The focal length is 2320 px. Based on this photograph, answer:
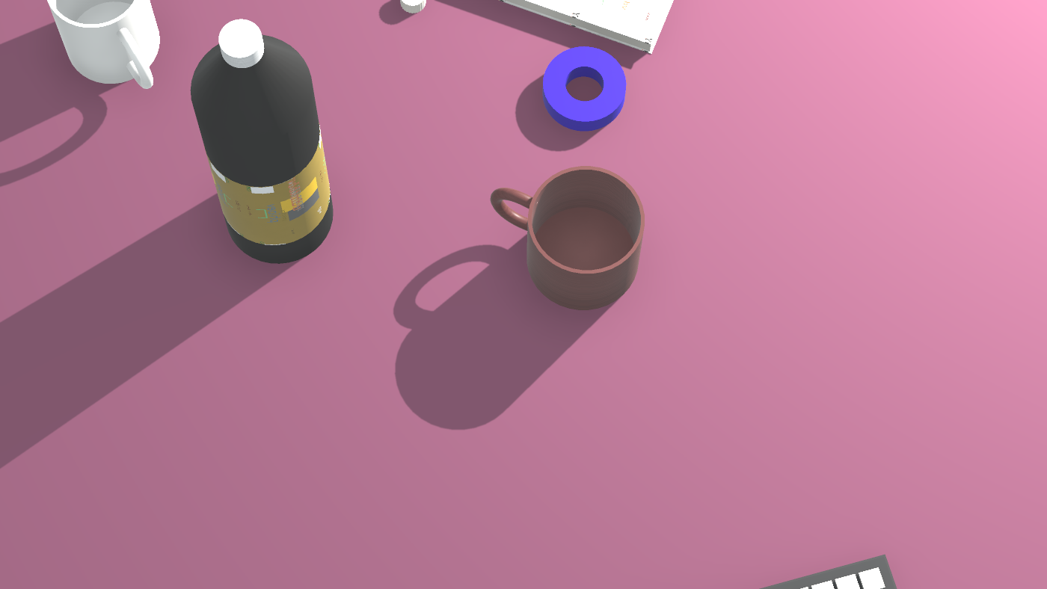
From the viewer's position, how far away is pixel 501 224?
1.897 metres

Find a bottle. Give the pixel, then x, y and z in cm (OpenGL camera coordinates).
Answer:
[263,143], at (-18.7, 10.8, -166.8)

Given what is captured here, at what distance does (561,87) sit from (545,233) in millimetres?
126

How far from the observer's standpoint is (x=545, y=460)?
1825 mm

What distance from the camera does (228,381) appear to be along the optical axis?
1846mm

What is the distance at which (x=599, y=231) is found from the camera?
74.45 inches

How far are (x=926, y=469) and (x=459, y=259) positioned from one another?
1.340 ft

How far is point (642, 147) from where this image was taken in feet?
6.308

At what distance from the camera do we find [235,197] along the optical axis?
1.770 metres

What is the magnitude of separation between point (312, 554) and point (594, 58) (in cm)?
47.4

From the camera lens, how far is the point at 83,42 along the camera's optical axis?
1.870 meters

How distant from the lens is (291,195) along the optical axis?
1.766m

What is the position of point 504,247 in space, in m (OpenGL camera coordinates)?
(-0.016, 0.038, -1.889)

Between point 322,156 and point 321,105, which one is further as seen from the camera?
point 321,105

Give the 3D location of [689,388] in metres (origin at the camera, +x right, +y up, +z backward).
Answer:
(0.132, -0.075, -1.848)

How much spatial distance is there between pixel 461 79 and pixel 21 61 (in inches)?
14.50

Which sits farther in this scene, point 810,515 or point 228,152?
point 810,515

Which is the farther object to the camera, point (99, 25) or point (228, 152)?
point (99, 25)
